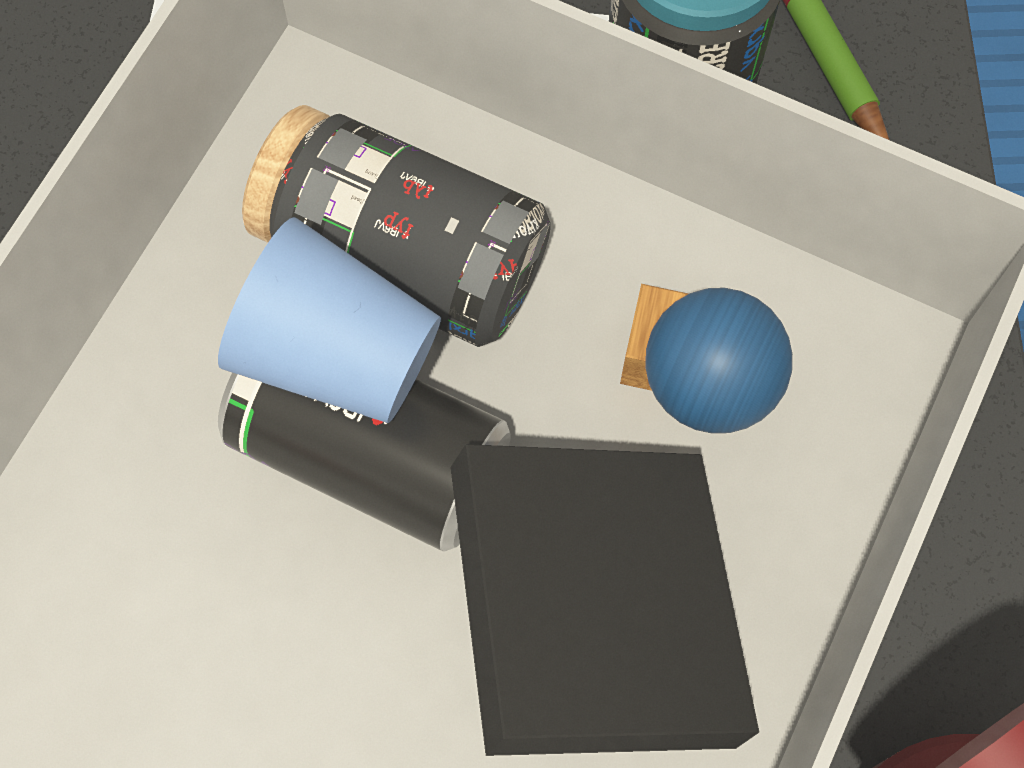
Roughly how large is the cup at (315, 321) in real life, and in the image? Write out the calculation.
True size ≈ 8.3 cm
Edge pixels: (243, 285), (417, 372)
Size in pixels = √((417 - 243)² + (372 - 285)²) = 195 px
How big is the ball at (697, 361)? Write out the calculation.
True size ≈ 6.3 cm
Edge pixels: (646, 361), (792, 361)
Size in pixels = 792 - 646 = 146 px
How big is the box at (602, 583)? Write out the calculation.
True size ≈ 13.0 cm
Edge pixels: (586, 449), (623, 751)
Size in pixels = √((623 - 586)² + (751 - 449)²) = 304 px
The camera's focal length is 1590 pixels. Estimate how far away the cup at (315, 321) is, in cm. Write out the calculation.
Distance from the camera = focal length · true size / size in pixels = 1590 · 8.3 / 195 = 67.7 cm
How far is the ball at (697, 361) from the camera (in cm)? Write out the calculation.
Distance from the camera = focal length · true size / size in pixels = 1590 · 6.3 / 146 = 68.6 cm
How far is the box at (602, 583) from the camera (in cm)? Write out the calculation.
Distance from the camera = focal length · true size / size in pixels = 1590 · 13.0 / 304 = 68.0 cm
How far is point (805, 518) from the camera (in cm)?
75.7
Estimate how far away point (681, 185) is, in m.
0.806
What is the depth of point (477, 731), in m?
0.721
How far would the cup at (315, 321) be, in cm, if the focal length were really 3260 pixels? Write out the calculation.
Distance from the camera = focal length · true size / size in pixels = 3260 · 8.3 / 195 = 138.8 cm
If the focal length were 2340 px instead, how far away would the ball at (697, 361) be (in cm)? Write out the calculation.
Distance from the camera = focal length · true size / size in pixels = 2340 · 6.3 / 146 = 101.0 cm
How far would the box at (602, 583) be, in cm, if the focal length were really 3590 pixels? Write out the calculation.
Distance from the camera = focal length · true size / size in pixels = 3590 · 13.0 / 304 = 153.5 cm
